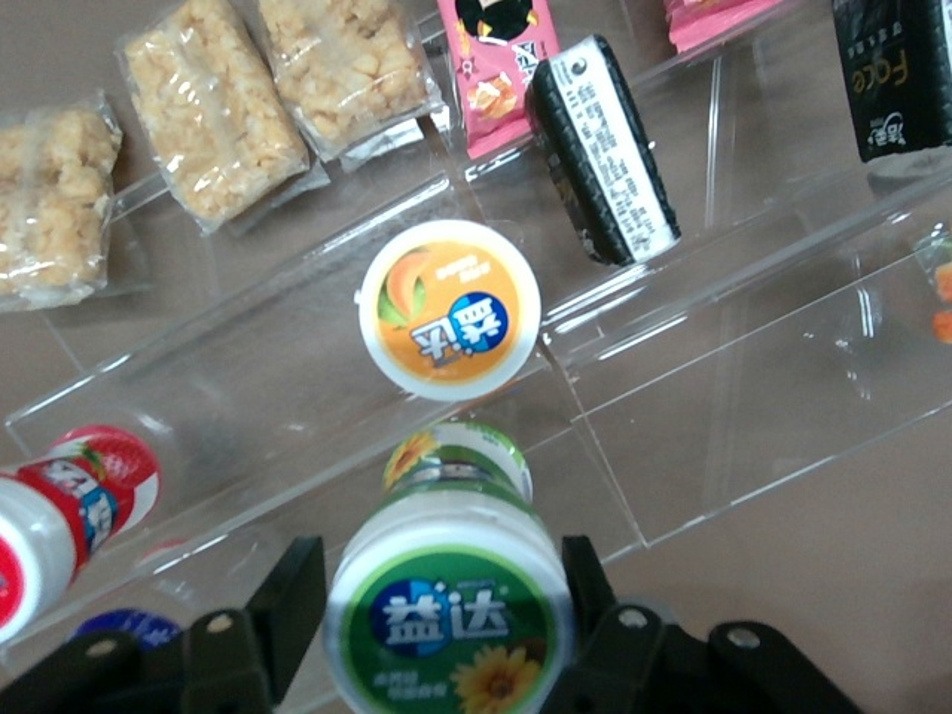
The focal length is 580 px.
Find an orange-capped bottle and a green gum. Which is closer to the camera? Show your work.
Orange-capped bottle: at (449, 311), depth ≈ 17.0 cm
Green gum: at (448, 616), depth ≈ 12.1 cm
Compare the depths: 12.1 < 17.0
Closer: green gum
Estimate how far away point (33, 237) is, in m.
0.276
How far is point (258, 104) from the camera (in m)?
0.274
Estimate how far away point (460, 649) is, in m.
0.122
